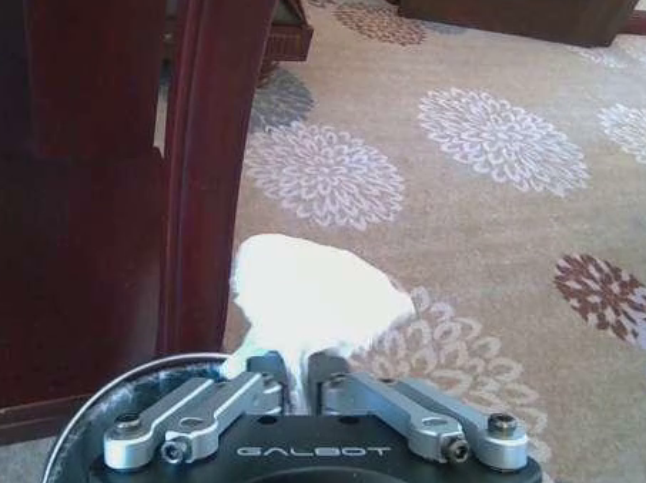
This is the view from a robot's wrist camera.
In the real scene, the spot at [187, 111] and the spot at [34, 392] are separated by 34.8 cm, point to point.
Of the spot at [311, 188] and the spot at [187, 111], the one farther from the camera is the spot at [311, 188].
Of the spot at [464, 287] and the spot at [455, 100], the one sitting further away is the spot at [455, 100].
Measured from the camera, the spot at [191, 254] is 52.1 cm away.
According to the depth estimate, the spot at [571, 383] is 85.4 cm from the camera.
